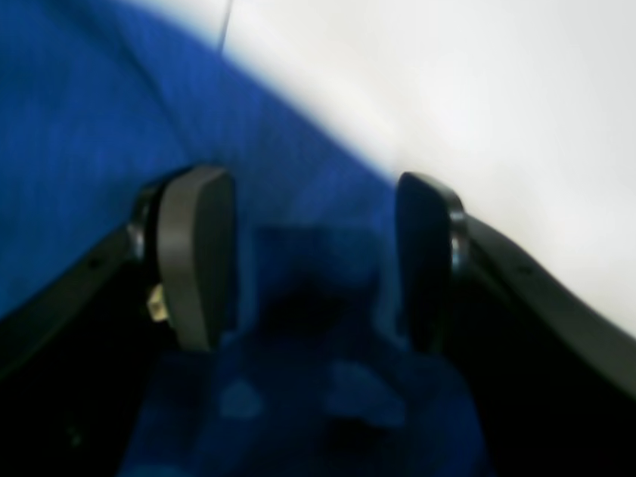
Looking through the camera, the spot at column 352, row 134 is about 11.3 cm away.
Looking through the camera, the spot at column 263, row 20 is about 11.1 cm away.
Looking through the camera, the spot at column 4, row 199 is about 10.9 cm away.
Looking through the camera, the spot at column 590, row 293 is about 12.2 cm away.
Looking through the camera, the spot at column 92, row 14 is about 10.4 cm away.
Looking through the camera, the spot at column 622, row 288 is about 12.2 cm away.
